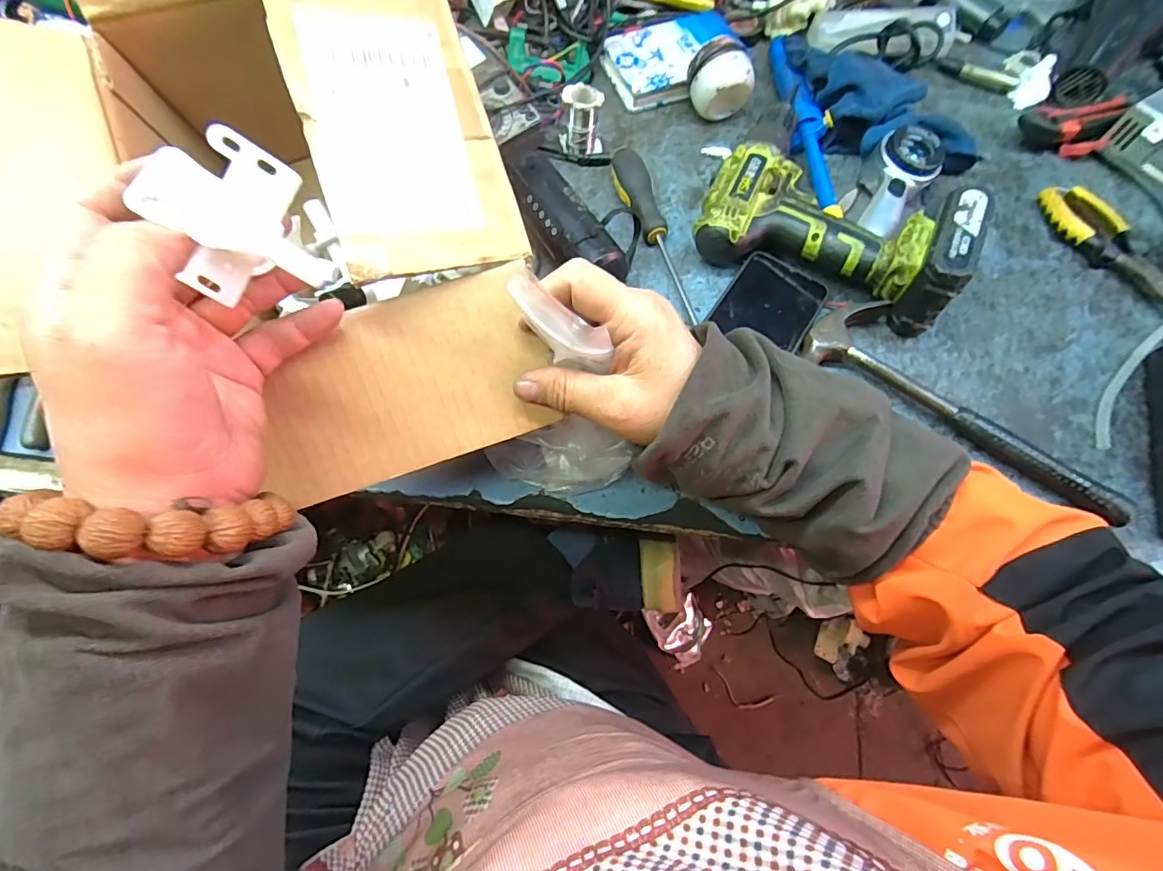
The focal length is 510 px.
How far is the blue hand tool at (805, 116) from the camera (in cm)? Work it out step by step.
Edge pixels: (776, 38), (842, 216)
Actual size across the view ≈ 19.3 cm
Size in pixels = √((842 − 776)² + (216 − 38)²) = 190 px
Distance = focal length × actual size / size in pixels = 510 × 19.3 / 190 = 51.8 cm
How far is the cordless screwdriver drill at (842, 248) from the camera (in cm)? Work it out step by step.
Edge pixels: (710, 185), (973, 272)
Actual size across the view ≈ 24.0 cm
Size in pixels = √((973 − 710)² + (272 − 185)²) = 277 px
Distance = focal length × actual size / size in pixels = 510 × 24.0 / 277 = 44.2 cm
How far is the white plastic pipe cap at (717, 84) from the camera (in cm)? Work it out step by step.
Edge pixels: (721, 35), (721, 121)
Actual size across the view ≈ 9.0 cm
Size in pixels = 121 − 35 = 86 px
Distance = focal length × actual size / size in pixels = 510 × 9.0 / 86 = 53.4 cm
